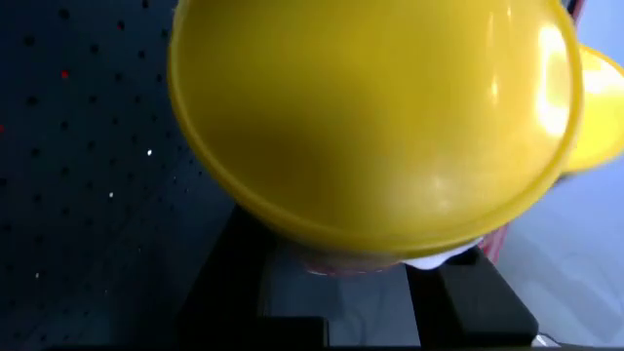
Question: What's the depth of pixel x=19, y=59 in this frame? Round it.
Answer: 0.19 m

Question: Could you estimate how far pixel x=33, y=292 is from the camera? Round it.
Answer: 0.26 m

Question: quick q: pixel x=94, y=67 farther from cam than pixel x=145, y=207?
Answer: Nope

